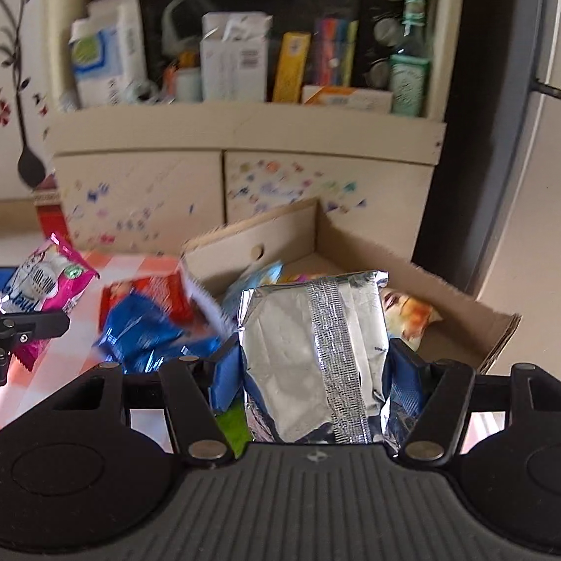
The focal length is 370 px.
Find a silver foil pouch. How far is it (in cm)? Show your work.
Location: (315, 359)
Edges: (244, 364), (386, 356)
Apparent size = √((386 − 244)² + (364 − 356)²) = 142 px
Actual size ≈ 4.8 cm
Depth = focal length × actual size ÷ apparent size = 370 × 4.8 ÷ 142 = 12.5 cm
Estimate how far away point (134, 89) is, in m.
0.393
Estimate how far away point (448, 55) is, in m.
0.373
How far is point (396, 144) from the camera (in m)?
0.426
